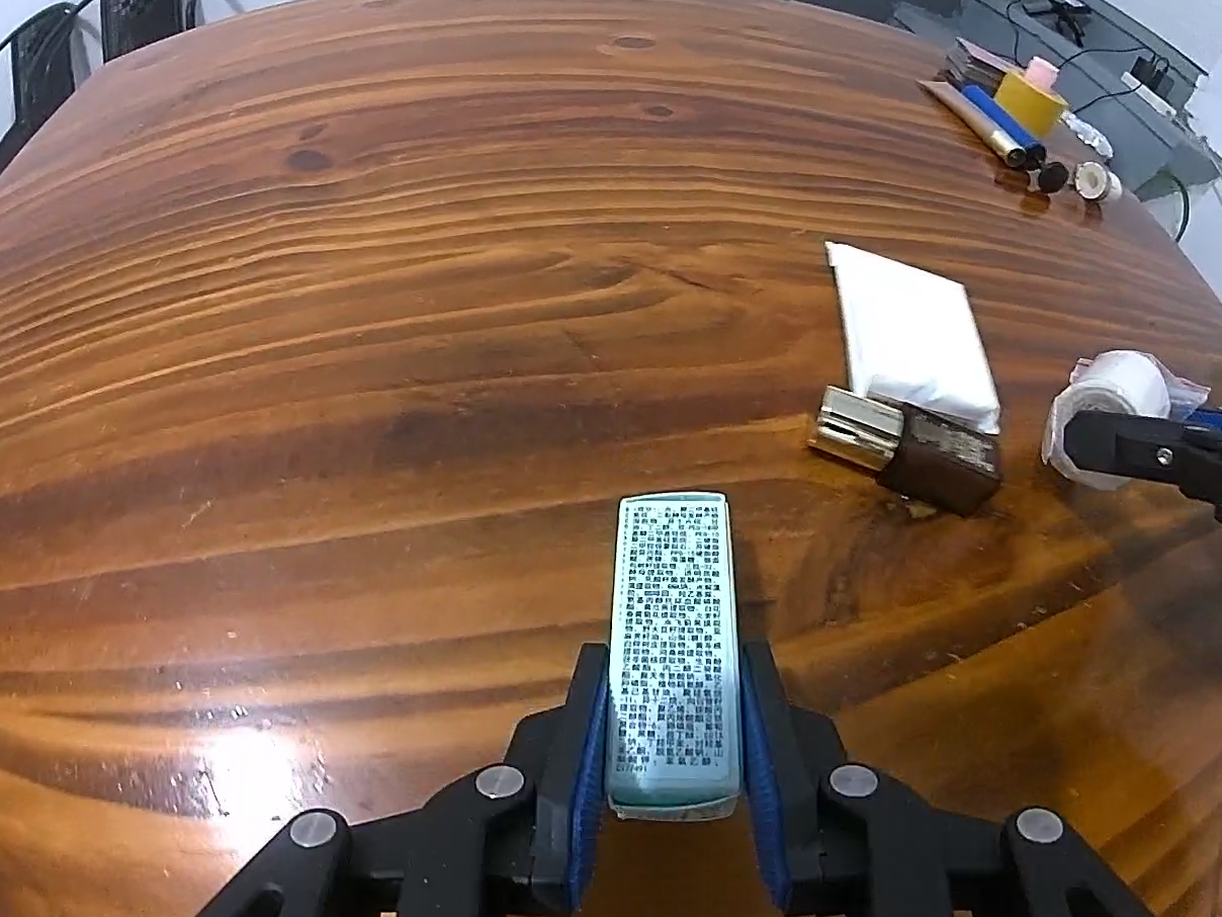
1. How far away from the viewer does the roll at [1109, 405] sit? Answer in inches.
6.3 in.
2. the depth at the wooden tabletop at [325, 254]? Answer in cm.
18.6 cm.
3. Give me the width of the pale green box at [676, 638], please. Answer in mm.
24 mm.
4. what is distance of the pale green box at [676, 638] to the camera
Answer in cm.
11.3 cm.
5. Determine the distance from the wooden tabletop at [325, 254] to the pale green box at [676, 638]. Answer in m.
0.185 m.
